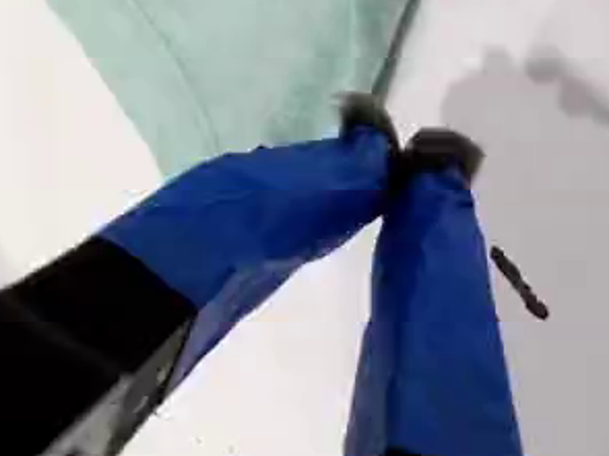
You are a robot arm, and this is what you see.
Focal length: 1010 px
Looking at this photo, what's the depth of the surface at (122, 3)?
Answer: approximately 276 millimeters
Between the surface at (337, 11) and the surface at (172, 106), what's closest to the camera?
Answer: the surface at (337, 11)
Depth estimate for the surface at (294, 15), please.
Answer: approximately 233 millimeters
